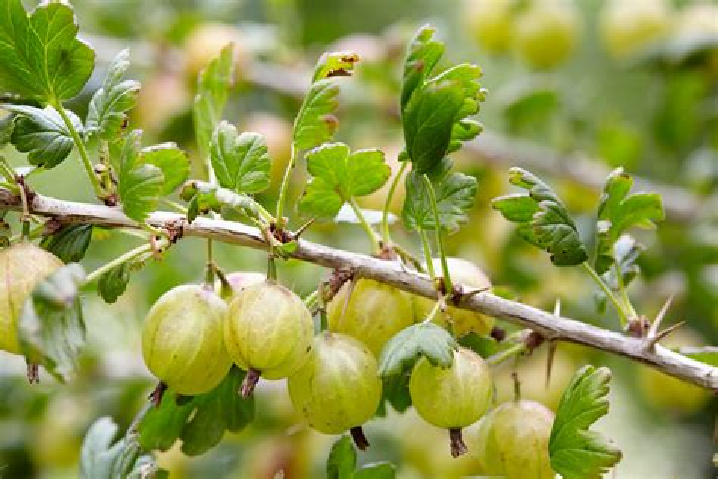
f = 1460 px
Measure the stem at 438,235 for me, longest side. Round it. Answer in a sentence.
The length of the stem at 438,235 is about 1 in.
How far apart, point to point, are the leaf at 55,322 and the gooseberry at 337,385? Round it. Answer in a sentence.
Measured in 3D, the distance from the leaf at 55,322 to the gooseberry at 337,385 is 3 in.
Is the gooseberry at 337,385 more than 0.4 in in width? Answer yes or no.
yes
